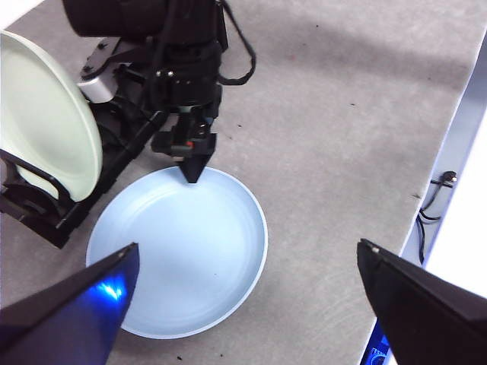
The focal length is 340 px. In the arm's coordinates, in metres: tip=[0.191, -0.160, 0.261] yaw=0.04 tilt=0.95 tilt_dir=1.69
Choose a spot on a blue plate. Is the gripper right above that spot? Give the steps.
Blue plate: at (179, 251)
Going straight down, the gripper lands at: (279, 351)
Gap right in the picture ≈ -0.109 m
Gap up in the picture ≈ 0.105 m
Picture right, in the arm's axes = (cos(yaw), sin(yaw)) = (cos(0.04), sin(0.04)) = (0.999, 0.040)
Picture up, in the arm's axes = (-sin(yaw), cos(yaw)) = (-0.040, 0.999)
Move = gap right * picture right + gap up * picture up = -0.109 * (0.999, 0.040) + 0.105 * (-0.040, 0.999) = (-0.113, 0.101) m
Goal = tip + move = (0.191, -0.160) + (-0.113, 0.101) = (0.078, -0.059) m
Distance to move = sqrt((-0.113)^2 + 0.101^2) = 0.152 m
Lined up (within 0.02 m)? 0.152 >= 0.02, so no
